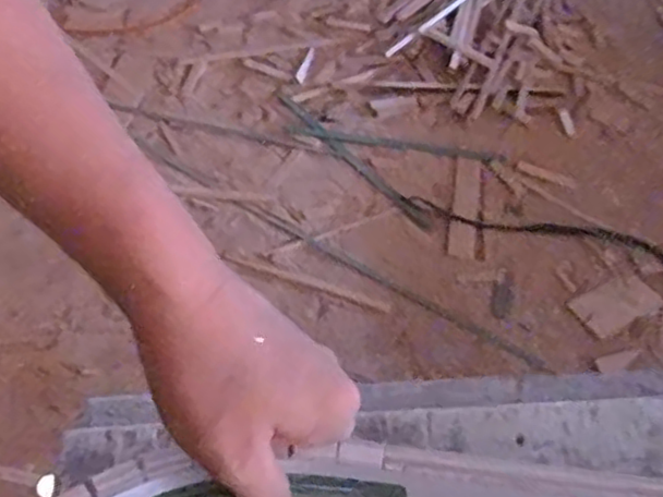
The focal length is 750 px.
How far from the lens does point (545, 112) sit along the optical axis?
1797 mm

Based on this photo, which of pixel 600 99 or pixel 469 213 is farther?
pixel 600 99

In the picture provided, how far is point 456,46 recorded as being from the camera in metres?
1.841

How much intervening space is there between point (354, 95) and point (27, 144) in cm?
155.0

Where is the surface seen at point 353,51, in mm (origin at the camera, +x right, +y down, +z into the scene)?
(57, -496, 1891)

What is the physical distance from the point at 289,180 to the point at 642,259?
31.01 inches

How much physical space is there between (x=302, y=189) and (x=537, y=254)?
54.2 centimetres

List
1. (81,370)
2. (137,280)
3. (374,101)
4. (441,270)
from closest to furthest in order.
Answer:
1. (137,280)
2. (81,370)
3. (441,270)
4. (374,101)

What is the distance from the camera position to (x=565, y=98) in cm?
184.3

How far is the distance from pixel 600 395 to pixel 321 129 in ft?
4.440

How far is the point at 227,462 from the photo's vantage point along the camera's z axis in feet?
0.994

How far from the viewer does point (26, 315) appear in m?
0.487

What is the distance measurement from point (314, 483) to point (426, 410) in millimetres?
143

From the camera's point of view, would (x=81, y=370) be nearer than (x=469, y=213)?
Yes

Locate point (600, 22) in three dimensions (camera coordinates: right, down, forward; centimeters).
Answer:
(68.9, -58.0, 191.7)

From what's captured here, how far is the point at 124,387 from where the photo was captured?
0.504 meters

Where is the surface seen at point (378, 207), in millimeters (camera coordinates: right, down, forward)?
(106, -91, 1677)

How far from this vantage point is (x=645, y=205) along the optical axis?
65.81 inches

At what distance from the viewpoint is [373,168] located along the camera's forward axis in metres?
1.722

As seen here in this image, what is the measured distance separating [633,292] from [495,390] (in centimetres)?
113.5

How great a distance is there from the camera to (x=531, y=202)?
1.671m

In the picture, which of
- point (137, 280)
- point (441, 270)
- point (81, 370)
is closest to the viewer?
point (137, 280)

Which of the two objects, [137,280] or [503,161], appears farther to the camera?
[503,161]
